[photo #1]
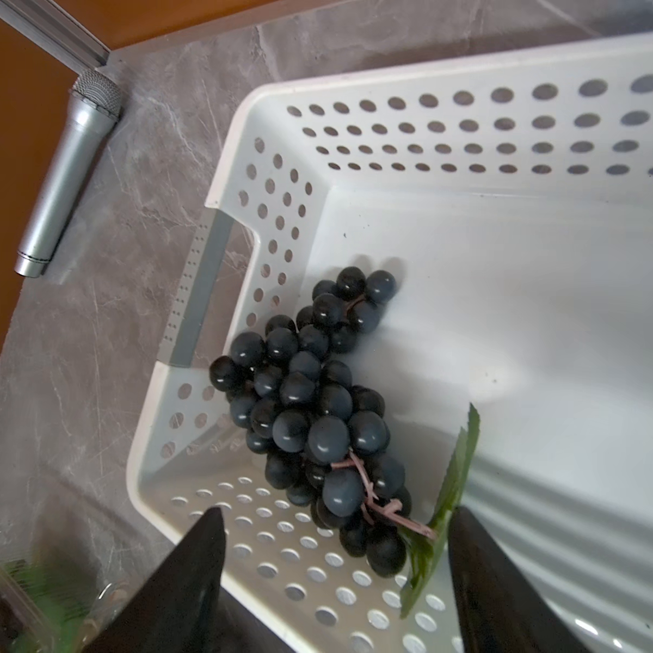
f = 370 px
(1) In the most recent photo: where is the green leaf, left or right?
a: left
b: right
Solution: b: right
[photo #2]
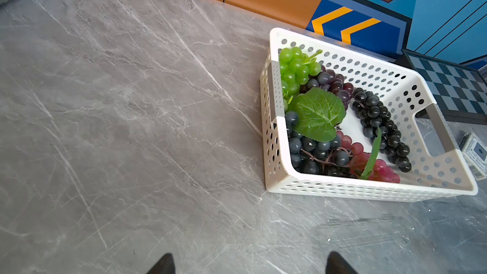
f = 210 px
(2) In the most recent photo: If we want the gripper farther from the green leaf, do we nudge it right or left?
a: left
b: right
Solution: a: left
